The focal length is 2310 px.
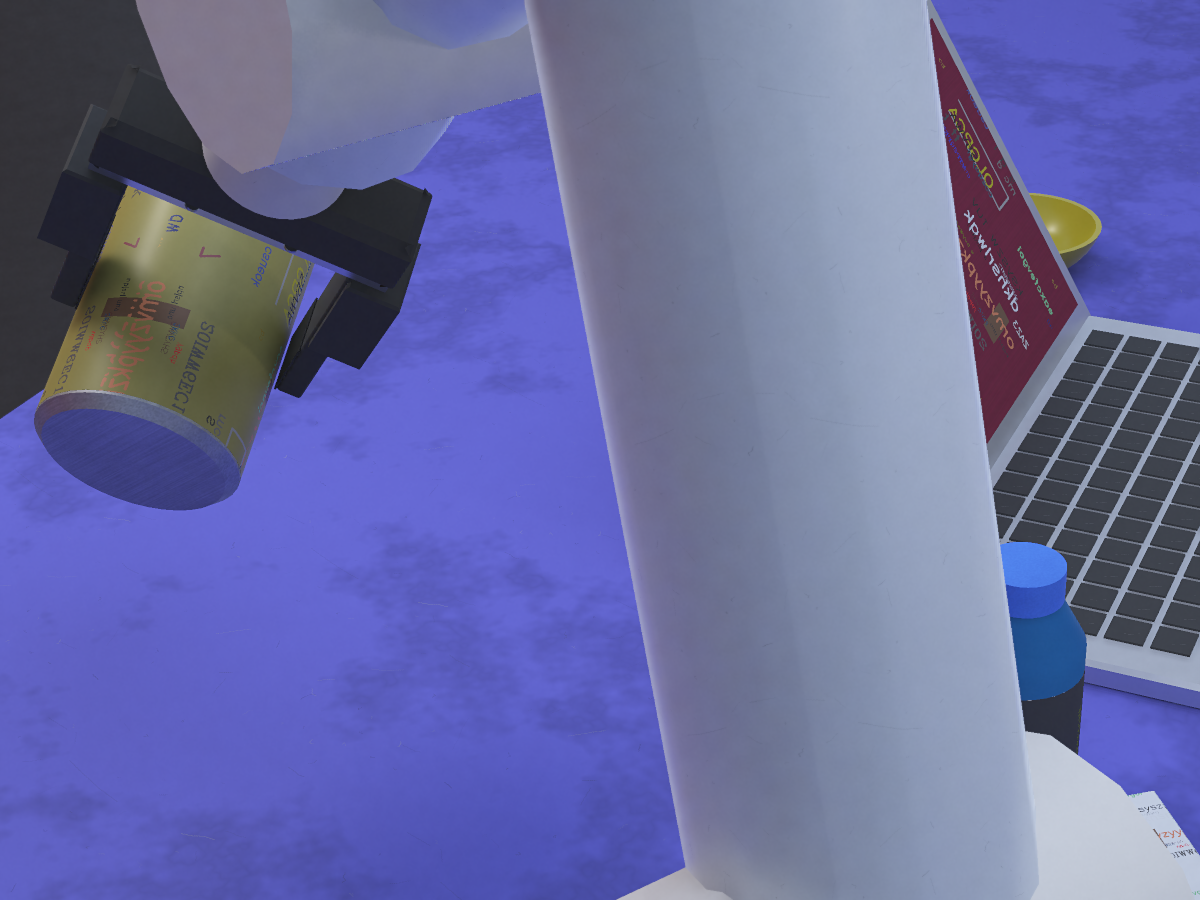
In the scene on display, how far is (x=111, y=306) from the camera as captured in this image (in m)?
0.80

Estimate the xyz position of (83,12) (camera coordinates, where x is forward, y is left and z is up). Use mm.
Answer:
(4048, 904, 765)

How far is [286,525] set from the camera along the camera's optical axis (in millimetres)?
1063

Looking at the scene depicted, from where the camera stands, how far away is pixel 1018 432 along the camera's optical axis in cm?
108.8

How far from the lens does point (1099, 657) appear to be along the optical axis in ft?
3.05

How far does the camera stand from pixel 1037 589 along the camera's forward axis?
811 mm

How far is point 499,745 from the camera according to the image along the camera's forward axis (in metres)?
0.91

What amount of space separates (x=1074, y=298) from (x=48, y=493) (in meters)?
0.52

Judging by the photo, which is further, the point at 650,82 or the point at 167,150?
the point at 167,150

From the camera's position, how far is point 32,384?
2850mm

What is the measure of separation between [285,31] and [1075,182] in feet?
2.88

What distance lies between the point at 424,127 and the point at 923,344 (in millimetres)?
229

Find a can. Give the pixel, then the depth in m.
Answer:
(170,357), 0.785 m

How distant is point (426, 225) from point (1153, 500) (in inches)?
19.41

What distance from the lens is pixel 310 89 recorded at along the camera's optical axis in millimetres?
574

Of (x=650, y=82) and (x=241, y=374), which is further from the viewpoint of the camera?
(x=241, y=374)

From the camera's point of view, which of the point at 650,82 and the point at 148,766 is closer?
the point at 650,82

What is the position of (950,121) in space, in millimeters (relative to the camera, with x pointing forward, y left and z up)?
(1126, -171, 160)
